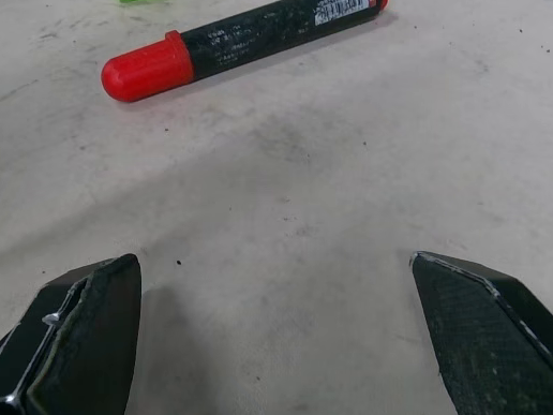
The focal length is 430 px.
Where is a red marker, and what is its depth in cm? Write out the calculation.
Pixel: (243, 35)
Endpoints: (238, 14), (253, 61)
Span in pixels = √((253 - 238)² + (61 - 14)²) = 49 px
Actual span ≈ 1.9 cm
Distance from the camera = focal length · actual span / span in pixels = 430 · 1.9 / 49 = 16.7 cm
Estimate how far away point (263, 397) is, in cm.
8.8
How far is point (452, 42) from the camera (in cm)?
16.7
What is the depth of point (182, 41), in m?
0.16
